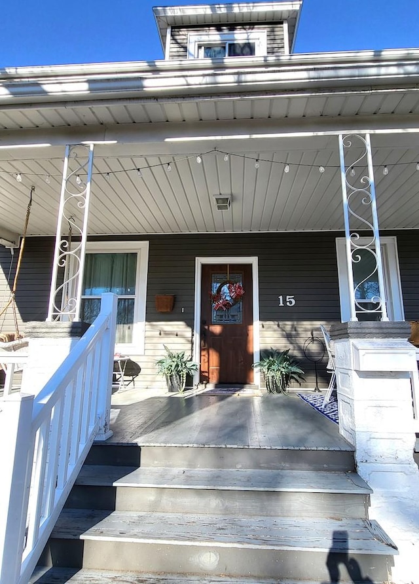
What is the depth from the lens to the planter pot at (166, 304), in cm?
453.5
